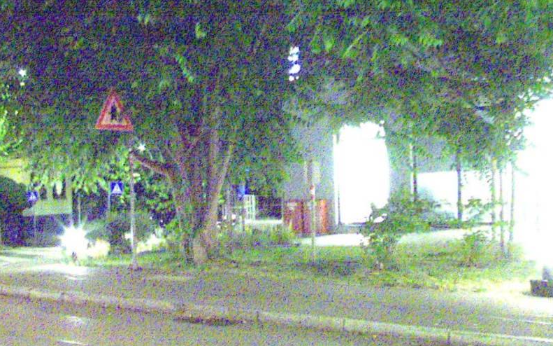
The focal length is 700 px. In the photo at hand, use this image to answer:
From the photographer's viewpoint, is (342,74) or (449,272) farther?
(342,74)

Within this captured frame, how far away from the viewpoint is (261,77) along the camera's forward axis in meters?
10.7

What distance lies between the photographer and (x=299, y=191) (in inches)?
1016

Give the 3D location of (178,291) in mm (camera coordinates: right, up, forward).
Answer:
(-1406, -1646, 9923)

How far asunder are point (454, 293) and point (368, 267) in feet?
8.73

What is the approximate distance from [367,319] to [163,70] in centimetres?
424

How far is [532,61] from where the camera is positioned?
39.7 feet

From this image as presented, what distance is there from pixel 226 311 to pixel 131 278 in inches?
125

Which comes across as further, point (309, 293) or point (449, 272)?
point (449, 272)

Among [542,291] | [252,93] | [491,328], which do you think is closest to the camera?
[491,328]

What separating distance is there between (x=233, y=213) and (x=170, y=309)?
8.26 meters

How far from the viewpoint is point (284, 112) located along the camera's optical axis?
430 inches

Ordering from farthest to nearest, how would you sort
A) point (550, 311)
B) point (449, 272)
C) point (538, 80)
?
point (538, 80) → point (449, 272) → point (550, 311)

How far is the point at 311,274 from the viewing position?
11.6 metres

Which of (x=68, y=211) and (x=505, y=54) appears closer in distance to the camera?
(x=505, y=54)

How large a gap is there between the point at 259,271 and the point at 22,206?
29.5m

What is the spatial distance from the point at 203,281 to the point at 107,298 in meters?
1.69

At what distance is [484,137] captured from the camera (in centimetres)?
1126

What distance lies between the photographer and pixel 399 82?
522 inches

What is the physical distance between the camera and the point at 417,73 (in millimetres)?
12795

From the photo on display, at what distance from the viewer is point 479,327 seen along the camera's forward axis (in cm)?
749

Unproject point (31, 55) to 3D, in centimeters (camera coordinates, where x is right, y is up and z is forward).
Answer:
(-432, 204, 1192)

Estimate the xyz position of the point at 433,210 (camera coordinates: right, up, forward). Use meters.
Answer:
(2.70, -0.65, 13.03)
